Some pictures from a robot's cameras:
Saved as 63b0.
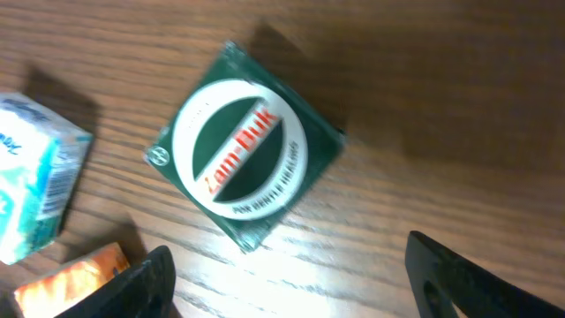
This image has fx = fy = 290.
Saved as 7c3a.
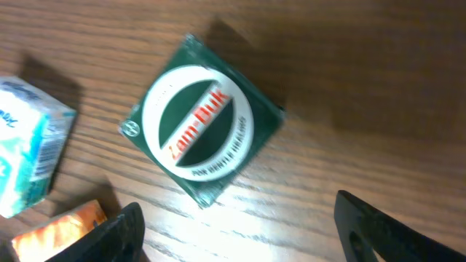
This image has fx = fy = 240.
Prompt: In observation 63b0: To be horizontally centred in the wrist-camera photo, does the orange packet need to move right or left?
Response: right

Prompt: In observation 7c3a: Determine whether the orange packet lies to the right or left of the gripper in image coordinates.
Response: left

